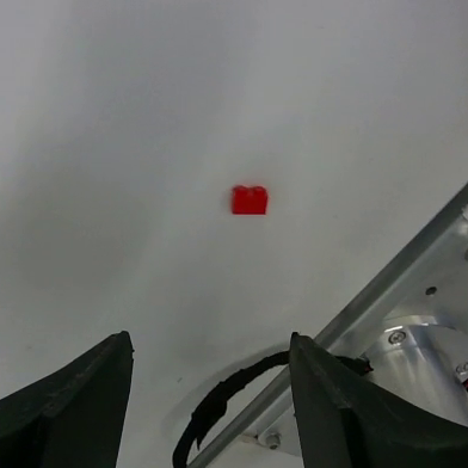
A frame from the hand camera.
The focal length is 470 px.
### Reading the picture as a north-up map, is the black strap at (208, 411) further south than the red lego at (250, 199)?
yes

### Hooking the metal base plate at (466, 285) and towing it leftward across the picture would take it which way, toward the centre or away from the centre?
toward the centre

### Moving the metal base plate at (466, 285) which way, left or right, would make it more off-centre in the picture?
right

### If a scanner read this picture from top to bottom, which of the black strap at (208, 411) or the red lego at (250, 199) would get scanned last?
the black strap

